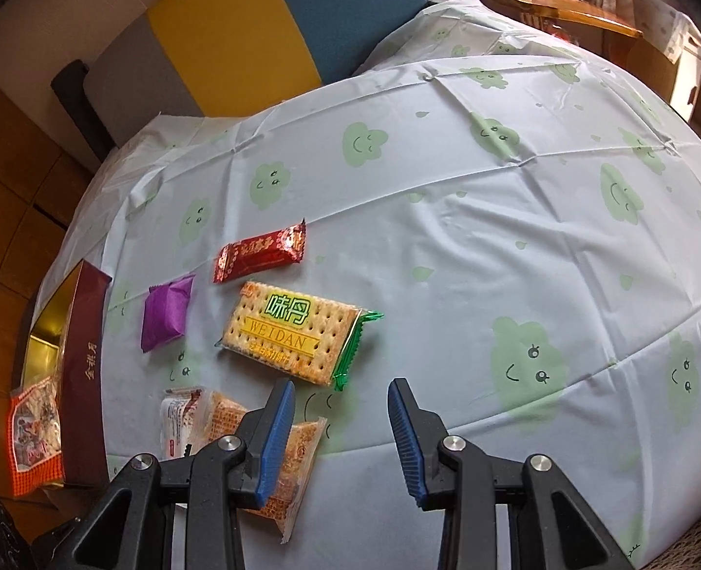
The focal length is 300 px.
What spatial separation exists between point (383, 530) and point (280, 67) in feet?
3.154

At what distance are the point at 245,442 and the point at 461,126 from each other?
28.7 centimetres

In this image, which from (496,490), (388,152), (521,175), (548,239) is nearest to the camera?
(496,490)

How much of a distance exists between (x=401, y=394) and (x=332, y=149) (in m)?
0.241

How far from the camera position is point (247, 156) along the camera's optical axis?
0.308 metres

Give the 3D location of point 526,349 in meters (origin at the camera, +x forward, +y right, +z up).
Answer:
(0.145, 0.099, -0.035)

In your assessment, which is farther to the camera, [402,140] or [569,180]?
[402,140]

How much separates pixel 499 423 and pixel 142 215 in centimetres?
44.7

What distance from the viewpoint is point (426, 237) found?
19.7 cm

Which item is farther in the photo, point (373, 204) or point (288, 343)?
point (373, 204)

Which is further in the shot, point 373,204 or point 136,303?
point 136,303

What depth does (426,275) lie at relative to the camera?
184mm

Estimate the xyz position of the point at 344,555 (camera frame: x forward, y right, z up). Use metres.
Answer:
(0.116, -0.002, -0.150)

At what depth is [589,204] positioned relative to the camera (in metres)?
0.169

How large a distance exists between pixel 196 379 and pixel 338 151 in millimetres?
233

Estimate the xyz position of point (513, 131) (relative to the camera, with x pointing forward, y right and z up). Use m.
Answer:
(0.218, 0.149, 0.142)

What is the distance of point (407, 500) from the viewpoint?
0.414 feet

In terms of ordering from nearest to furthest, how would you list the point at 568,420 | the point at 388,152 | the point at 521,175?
1. the point at 568,420
2. the point at 521,175
3. the point at 388,152

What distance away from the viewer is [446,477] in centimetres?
6.4

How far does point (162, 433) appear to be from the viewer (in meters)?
0.171

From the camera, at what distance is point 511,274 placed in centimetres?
16.7

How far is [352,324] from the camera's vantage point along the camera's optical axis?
164mm

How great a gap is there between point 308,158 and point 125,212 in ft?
1.031
